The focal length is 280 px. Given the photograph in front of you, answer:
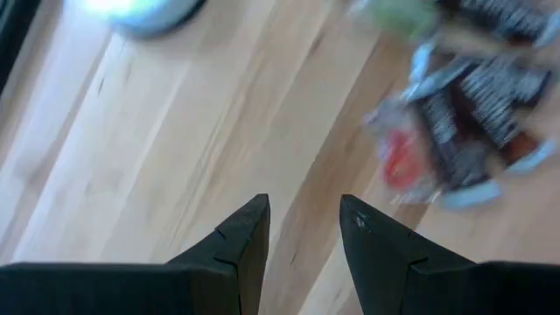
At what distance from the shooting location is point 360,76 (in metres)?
0.21

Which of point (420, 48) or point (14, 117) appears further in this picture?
point (14, 117)

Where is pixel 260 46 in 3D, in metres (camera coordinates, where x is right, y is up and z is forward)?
(-0.018, 0.093, 0.232)

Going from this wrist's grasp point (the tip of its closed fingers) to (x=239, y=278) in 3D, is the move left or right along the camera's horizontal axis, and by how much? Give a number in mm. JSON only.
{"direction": "left", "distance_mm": 19}

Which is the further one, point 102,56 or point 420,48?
point 102,56

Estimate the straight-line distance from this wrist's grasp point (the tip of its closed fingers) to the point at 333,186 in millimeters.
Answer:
110

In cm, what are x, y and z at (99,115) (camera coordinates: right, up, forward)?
(-17.2, 4.2, 26.5)

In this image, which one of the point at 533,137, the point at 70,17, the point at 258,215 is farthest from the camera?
the point at 70,17

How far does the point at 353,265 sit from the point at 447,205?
5.63 inches

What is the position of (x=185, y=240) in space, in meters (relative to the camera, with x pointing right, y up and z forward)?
(-0.082, -0.069, 0.241)

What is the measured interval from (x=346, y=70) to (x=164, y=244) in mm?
210

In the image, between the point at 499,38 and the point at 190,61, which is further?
the point at 190,61

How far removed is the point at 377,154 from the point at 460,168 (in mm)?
54

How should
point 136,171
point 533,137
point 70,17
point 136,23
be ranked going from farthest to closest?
point 70,17 > point 136,171 > point 136,23 > point 533,137

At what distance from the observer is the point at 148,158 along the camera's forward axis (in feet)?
0.82

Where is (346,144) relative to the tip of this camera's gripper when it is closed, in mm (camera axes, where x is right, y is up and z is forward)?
(38, 30, 105)

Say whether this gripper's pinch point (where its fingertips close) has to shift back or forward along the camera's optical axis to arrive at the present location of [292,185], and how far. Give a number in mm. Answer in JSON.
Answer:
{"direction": "forward", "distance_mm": 113}

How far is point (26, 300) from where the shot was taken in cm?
3.5

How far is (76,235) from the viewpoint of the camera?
266mm

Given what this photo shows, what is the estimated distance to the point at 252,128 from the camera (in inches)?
9.11

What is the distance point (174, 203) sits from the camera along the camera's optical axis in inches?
9.63

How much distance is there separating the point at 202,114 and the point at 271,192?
8.9 centimetres

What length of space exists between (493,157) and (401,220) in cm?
7.4

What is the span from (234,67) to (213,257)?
20.3 centimetres

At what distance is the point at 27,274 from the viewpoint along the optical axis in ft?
0.11

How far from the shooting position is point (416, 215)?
0.665 feet

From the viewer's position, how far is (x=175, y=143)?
0.808ft
